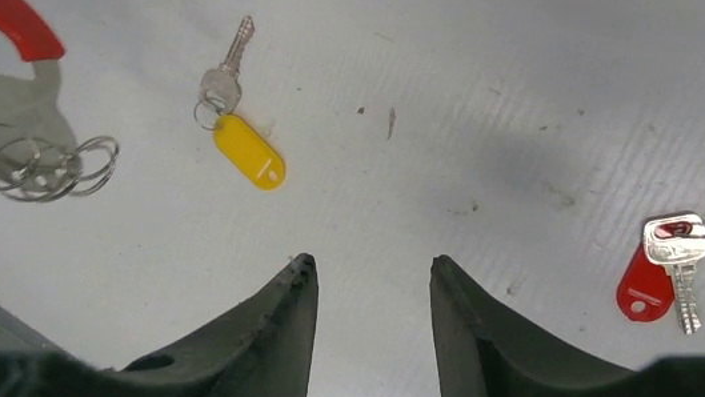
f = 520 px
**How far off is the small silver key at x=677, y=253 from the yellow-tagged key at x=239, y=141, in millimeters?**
It's about 215 millimeters.

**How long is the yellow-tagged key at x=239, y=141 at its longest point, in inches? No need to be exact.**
Looks like 2 inches.

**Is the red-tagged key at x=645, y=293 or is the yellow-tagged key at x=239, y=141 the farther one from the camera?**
Farther: the yellow-tagged key

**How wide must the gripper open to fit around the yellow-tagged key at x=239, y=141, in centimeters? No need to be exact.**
Just about 2 centimeters.

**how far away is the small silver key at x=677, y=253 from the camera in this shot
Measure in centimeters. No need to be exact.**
Close to 22 centimeters.

